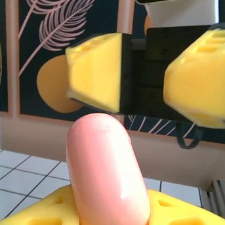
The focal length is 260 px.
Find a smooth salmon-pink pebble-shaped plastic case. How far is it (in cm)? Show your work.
Position in the image: (106, 181)
Endpoints: (74, 196), (144, 182)
Span in pixels = sqrt((144 - 74)**2 + (196 - 182)**2) = 71 px
Physical span ~ 2.0 cm
Depth = focal length * physical span / span in pixels = 260 * 2.0 / 71 = 7.3 cm
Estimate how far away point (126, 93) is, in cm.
20.1
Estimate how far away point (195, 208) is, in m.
0.073
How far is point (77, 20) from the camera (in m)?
0.749
